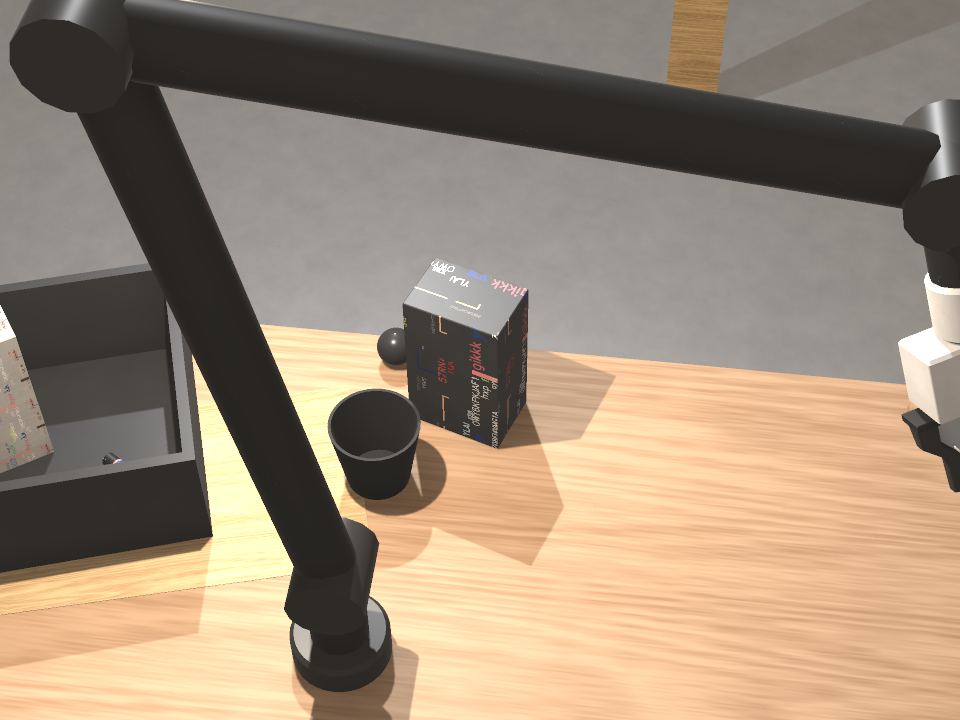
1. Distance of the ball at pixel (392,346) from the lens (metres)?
1.65 m
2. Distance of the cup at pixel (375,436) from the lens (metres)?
1.59 m
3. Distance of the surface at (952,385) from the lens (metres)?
1.09 m
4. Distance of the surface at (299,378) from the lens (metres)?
1.67 m
